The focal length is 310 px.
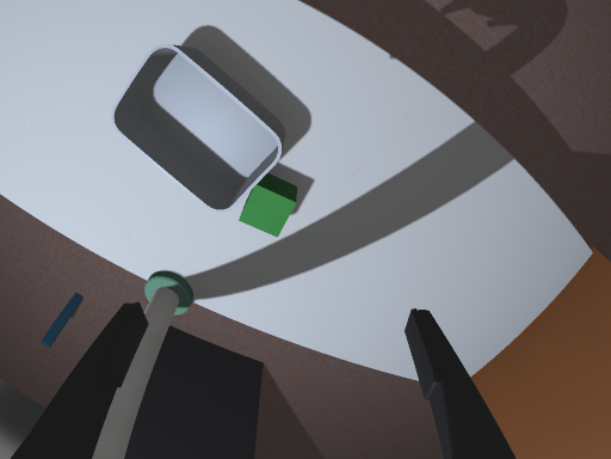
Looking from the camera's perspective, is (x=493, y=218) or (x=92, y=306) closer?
(x=493, y=218)

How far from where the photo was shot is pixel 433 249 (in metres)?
0.485

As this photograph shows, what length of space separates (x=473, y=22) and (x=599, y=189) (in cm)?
129.4

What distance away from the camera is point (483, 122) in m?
1.156

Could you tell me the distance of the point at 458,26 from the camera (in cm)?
96.4

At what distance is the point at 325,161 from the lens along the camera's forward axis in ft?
1.360

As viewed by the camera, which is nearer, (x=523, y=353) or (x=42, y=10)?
(x=42, y=10)

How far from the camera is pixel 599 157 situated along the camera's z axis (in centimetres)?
119.7

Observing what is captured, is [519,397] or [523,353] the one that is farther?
[523,353]

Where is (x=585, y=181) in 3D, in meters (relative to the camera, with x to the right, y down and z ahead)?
(1.592, -0.275, 1.272)

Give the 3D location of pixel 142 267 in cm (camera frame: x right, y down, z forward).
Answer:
(-28.5, 6.6, 49.7)

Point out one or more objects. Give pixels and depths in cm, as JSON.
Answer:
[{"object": "bin", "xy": [198, 126], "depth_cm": 38.3}, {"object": "block", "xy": [270, 204], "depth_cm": 38.4}]

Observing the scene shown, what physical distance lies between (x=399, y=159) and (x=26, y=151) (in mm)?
615

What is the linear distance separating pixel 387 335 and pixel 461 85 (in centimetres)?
105.5

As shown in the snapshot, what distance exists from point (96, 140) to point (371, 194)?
420 mm

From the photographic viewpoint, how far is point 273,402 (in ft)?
6.988

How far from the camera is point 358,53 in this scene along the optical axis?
0.344 m

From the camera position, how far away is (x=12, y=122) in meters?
0.354
